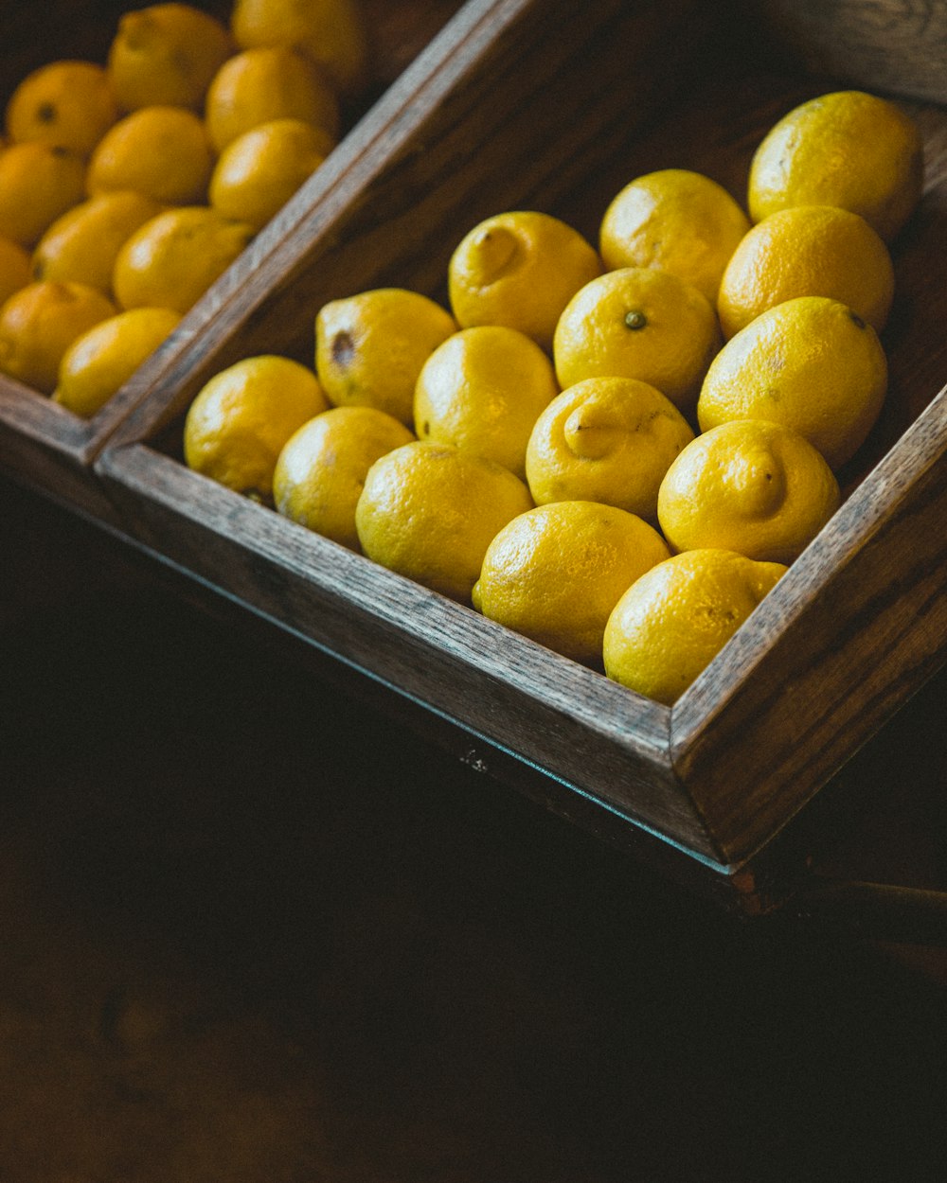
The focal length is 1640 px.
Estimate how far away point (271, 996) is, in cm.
86.6
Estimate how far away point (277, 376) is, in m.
0.784
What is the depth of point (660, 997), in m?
0.804
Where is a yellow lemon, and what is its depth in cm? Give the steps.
Position in the image: (564, 573)
Opposite edges: (484, 614), (652, 529)
Size in pixels = √((652 − 484)² + (614 − 529)²) = 188 px
Physical size ≈ 7.2 cm
Depth = focal length × physical size / size in pixels = 1640 × 7.2 / 188 = 62.8 cm
